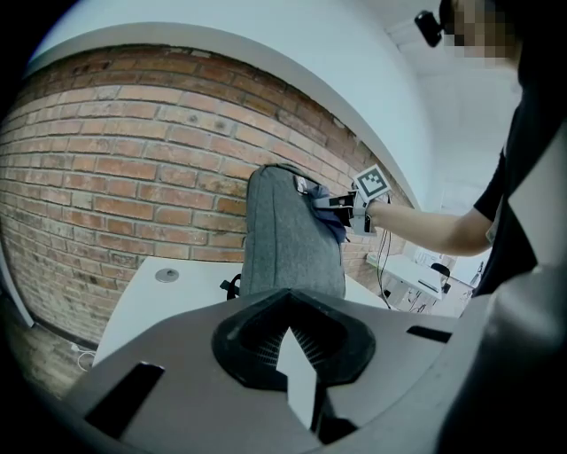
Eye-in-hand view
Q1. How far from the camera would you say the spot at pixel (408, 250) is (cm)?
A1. About 155.5 centimeters.

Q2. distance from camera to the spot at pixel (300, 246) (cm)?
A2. About 26.9 centimeters.

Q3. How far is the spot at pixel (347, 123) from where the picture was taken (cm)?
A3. About 45.7 centimeters.

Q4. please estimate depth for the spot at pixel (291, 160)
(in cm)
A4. About 46.2 centimeters.

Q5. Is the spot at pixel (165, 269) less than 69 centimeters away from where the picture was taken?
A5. Yes.

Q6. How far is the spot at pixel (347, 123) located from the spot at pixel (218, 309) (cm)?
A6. About 69.1 centimeters.

